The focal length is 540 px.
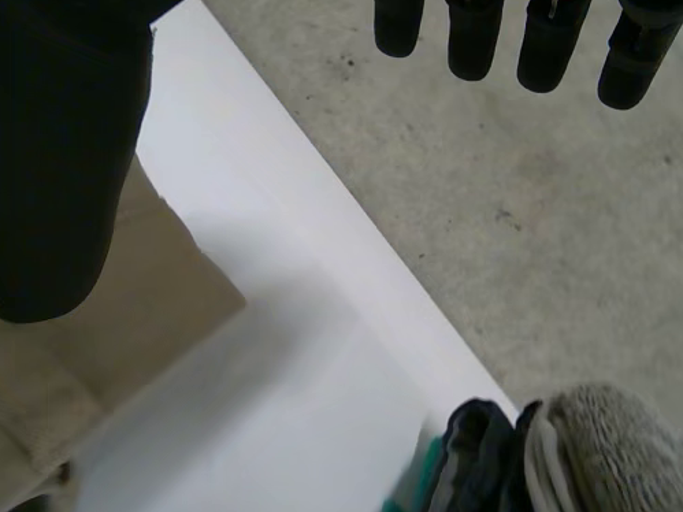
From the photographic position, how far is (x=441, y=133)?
0.502m

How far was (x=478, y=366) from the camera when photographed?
528mm

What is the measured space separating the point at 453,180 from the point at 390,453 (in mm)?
294

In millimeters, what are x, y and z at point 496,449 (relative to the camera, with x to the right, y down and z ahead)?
(69, 87, 235)

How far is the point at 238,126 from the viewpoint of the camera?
0.409 m

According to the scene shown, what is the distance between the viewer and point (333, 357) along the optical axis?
309 mm

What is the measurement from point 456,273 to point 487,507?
0.345 meters

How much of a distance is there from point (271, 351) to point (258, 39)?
37.1 cm

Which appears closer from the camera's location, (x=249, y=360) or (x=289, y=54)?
(x=249, y=360)

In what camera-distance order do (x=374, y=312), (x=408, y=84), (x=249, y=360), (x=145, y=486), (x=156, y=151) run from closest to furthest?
(x=145, y=486) → (x=249, y=360) → (x=156, y=151) → (x=374, y=312) → (x=408, y=84)

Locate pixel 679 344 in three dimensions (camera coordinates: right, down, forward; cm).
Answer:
(31.9, 8.3, 48.7)

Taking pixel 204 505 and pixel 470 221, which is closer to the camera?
pixel 204 505

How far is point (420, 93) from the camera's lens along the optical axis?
0.499 metres

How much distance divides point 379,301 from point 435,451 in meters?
0.152

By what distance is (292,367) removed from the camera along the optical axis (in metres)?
0.270

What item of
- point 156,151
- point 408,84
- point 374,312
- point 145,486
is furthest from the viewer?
point 408,84

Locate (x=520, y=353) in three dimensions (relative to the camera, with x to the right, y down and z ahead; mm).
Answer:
(181, 99, 533)

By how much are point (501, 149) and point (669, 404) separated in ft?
0.978

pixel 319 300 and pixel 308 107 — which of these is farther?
pixel 308 107

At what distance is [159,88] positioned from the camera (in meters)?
0.342

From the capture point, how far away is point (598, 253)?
489mm

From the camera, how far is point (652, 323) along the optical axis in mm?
490

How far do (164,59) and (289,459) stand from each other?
0.927 ft
